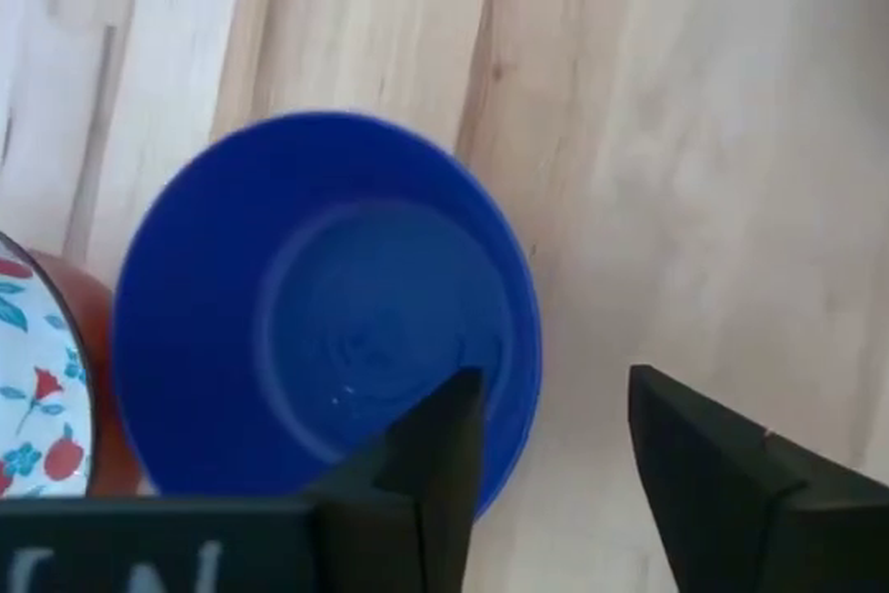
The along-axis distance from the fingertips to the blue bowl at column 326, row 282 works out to 75 millimeters.
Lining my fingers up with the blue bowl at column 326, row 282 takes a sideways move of 73 millimeters to the left.
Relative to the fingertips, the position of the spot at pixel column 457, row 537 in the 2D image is lower.
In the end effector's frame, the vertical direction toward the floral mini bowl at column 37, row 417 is down.
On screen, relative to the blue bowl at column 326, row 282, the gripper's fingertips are lower.
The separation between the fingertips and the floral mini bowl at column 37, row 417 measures 213 millimeters.
